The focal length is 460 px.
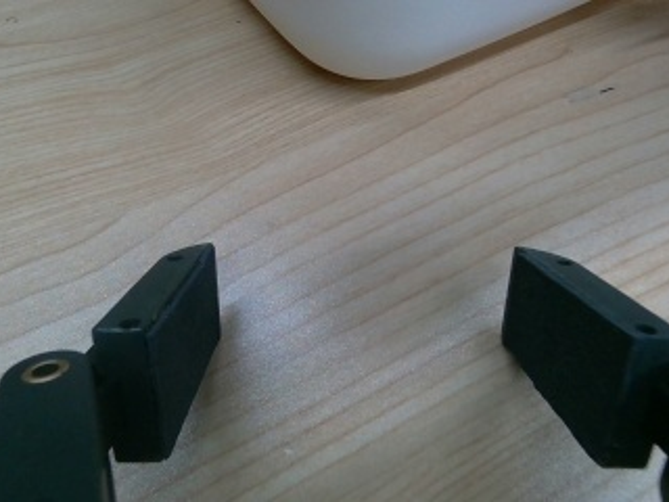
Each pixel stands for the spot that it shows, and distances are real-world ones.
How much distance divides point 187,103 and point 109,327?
0.097 metres

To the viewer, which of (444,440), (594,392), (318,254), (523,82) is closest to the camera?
(594,392)

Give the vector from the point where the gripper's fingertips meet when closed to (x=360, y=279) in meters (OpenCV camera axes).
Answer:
(0.001, -0.001, 0.000)

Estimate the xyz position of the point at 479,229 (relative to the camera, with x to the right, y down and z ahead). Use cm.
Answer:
(3.9, -0.6, 12.3)

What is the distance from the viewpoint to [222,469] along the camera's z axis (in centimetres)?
9.2

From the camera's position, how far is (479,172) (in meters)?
0.132

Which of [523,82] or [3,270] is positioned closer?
[3,270]

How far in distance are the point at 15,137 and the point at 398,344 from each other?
126 millimetres

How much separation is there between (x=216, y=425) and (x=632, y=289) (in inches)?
4.14

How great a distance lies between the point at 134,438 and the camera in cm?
6.6

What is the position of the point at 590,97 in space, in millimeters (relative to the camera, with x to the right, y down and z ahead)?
(83, -50, 149)

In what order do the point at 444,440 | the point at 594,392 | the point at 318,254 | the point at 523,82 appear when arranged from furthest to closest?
the point at 523,82 > the point at 318,254 > the point at 444,440 > the point at 594,392

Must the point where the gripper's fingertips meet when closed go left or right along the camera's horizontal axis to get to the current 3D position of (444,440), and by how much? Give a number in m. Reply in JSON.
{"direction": "right", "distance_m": 0.018}

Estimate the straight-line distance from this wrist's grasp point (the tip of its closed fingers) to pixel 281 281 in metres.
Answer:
0.019

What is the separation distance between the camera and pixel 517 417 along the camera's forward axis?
99mm

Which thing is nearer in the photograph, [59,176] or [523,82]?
[59,176]

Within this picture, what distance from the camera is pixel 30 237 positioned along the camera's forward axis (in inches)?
4.54

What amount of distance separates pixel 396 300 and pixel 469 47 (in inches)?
3.31

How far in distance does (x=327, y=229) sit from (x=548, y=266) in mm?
57

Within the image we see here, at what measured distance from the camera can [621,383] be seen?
62mm

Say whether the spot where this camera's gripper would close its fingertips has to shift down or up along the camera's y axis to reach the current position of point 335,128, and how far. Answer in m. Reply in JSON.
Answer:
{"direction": "up", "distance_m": 0.045}

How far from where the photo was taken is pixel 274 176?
128 millimetres

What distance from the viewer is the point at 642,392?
62 mm

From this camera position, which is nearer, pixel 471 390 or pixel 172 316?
pixel 172 316

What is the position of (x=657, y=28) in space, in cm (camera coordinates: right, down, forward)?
(11.7, -8.1, 16.8)

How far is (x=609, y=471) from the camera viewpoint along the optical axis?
0.092 m

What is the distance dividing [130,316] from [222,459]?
44 mm
